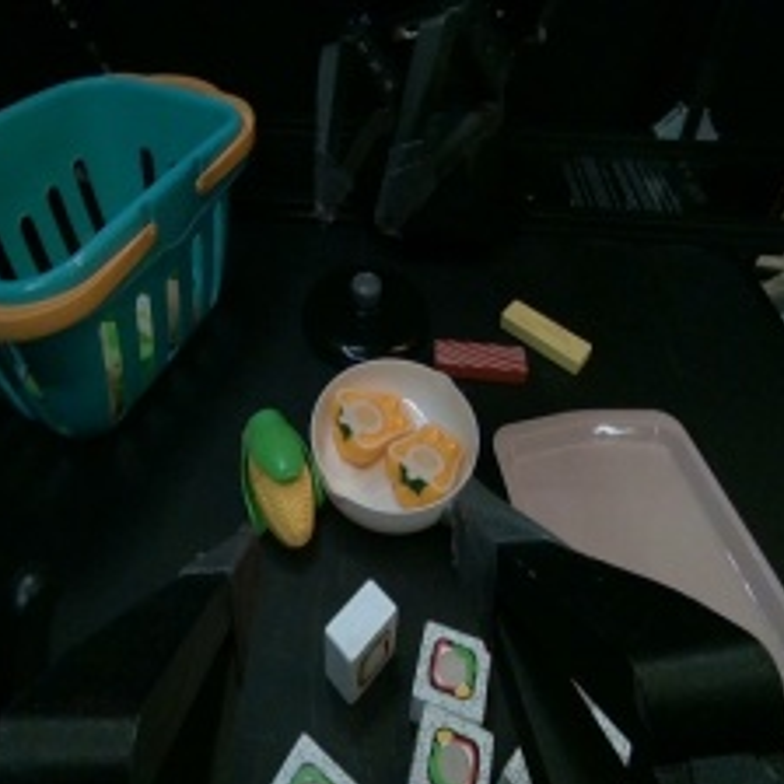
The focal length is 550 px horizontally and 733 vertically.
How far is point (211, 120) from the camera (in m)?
0.533
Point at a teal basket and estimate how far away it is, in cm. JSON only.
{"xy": [75, 229], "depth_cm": 55.4}
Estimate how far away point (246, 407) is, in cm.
47.0
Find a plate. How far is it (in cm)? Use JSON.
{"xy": [397, 435], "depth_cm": 42.5}
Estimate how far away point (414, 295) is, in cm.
53.6
